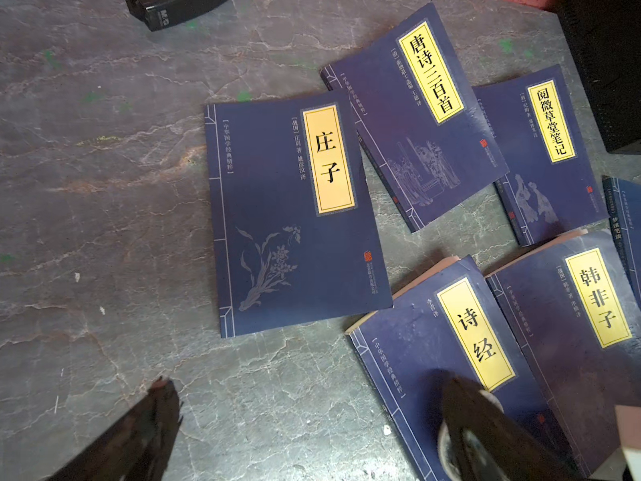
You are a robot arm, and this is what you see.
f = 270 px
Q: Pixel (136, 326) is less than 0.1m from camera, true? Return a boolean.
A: False
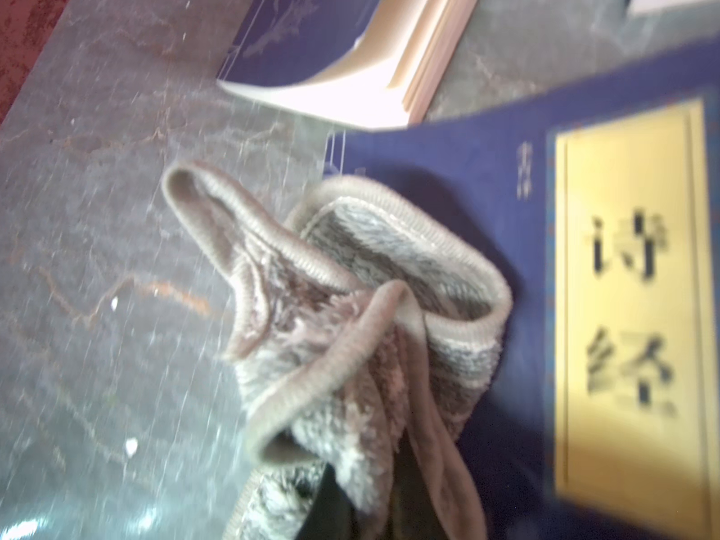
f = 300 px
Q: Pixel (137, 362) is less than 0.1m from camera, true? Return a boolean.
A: False
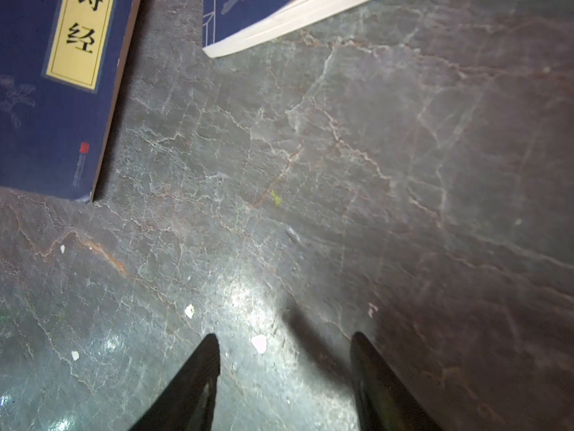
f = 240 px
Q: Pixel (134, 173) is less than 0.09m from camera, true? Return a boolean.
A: False
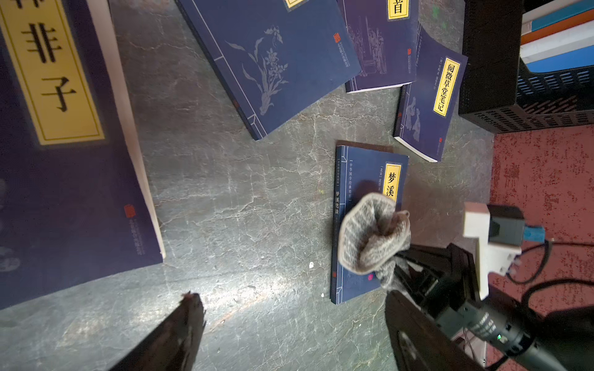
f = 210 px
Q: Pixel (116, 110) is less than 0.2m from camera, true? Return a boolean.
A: True
